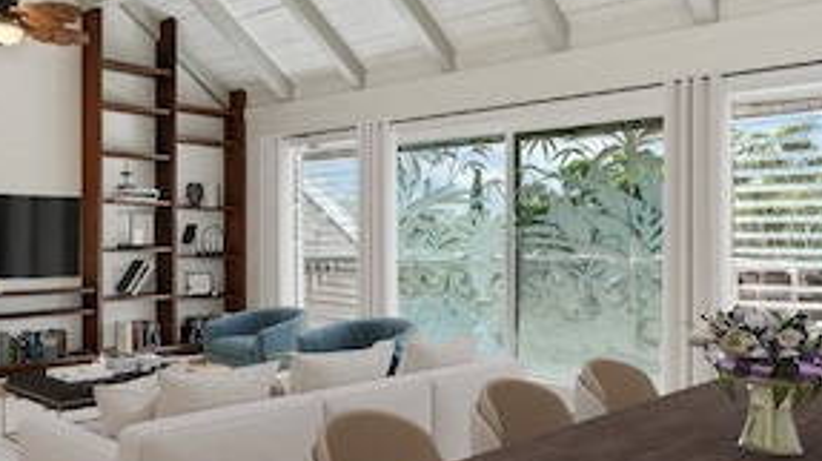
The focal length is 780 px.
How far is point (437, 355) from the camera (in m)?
3.801
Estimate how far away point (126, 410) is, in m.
2.857
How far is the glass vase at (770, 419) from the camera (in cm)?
197.9
